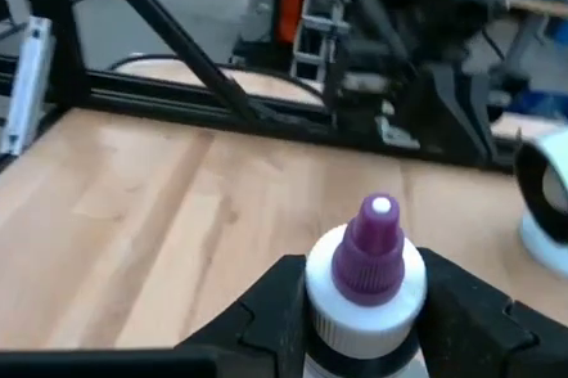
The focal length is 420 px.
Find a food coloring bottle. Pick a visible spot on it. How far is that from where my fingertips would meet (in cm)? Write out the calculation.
Where the fingertips would meet: at (360, 265), depth ~ 10.9 cm
Food coloring bottle: at (365, 275), depth ~ 8.6 cm
Ahead = object depth - fingertip depth = 8.6 - 10.9 = -2.3 cm
Right of the fingertips ~ -0.1 cm
Down from the fingertips ~ -0.2 cm
Straight-line distance = sqrt(ahead**2 + right**2 + down**2) = sqrt((-2.3)**2 + (-0.1)**2 + (-0.2)**2) = 2.3 cm
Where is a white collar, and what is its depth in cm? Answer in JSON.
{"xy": [359, 343], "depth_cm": 9.1}
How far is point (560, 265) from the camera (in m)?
0.41
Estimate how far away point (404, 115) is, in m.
0.33
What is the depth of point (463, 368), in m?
0.08
